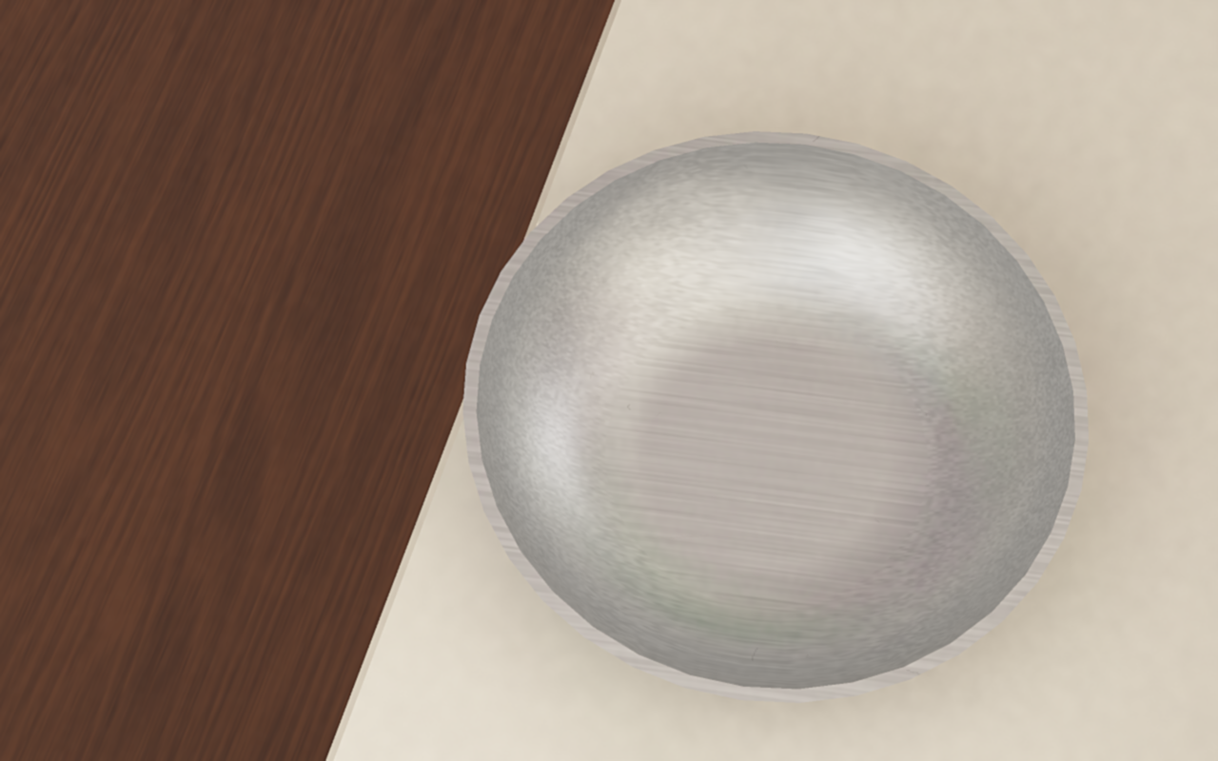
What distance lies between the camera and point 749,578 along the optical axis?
1.820 ft

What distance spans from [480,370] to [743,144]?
0.08m

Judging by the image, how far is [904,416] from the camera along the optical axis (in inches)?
22.53

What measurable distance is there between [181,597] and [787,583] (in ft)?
2.49

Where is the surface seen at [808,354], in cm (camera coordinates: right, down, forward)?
(4.8, -0.6, 57.9)

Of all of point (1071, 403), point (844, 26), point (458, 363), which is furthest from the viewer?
point (458, 363)

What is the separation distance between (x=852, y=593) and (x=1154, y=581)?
7.1 cm

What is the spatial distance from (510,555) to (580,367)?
0.06 metres

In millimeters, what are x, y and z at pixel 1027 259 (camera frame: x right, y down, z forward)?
(96, -28, 556)

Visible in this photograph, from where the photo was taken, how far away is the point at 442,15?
4.644ft

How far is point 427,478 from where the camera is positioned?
4.243ft

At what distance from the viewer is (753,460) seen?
1.860 feet

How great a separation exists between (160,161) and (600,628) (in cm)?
90.1

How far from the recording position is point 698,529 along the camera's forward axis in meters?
0.56

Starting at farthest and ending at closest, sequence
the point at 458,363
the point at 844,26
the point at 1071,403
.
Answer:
the point at 458,363, the point at 844,26, the point at 1071,403

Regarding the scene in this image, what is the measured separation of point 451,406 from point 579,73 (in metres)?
0.22

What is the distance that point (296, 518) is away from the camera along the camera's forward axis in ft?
4.21

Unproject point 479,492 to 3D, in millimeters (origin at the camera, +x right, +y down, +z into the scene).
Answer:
(-28, 24, 530)

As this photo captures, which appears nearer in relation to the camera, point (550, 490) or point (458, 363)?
point (550, 490)

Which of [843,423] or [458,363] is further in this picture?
[458,363]

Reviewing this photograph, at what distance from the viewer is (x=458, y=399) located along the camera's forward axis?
4.307 feet

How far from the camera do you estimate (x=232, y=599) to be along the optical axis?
49.74 inches

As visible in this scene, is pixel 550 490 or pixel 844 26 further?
pixel 844 26
